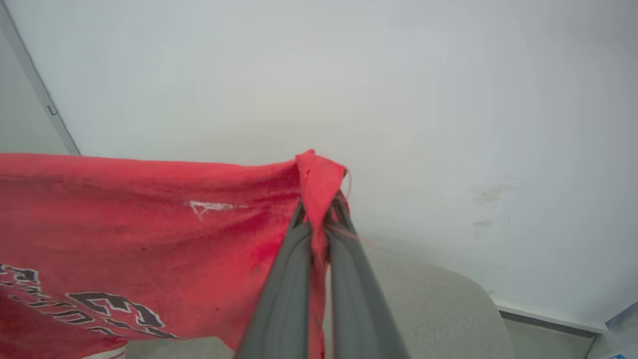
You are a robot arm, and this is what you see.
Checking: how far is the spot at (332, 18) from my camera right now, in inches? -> About 17.9 inches.
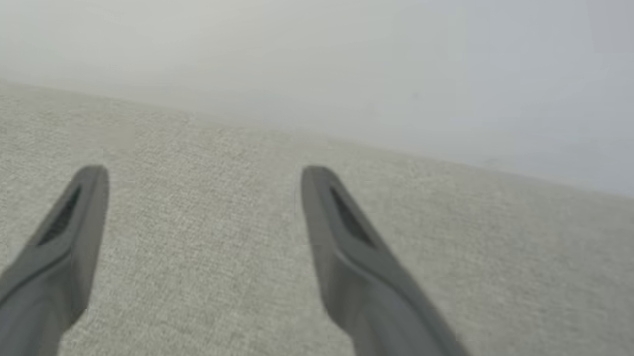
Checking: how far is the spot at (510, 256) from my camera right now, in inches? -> About 10.2 inches.
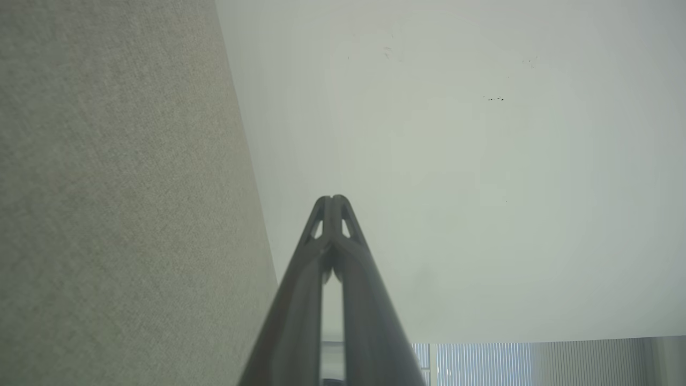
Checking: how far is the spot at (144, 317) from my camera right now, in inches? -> About 7.1 inches.
